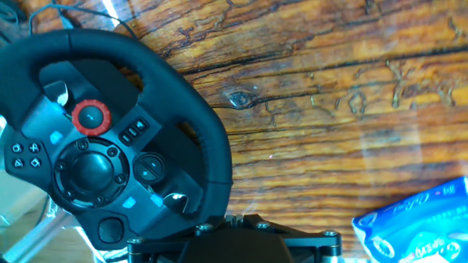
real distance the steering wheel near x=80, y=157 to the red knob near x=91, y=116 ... 4.3 cm
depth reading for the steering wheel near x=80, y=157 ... 32.9 cm
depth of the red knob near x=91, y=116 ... 32.4 cm
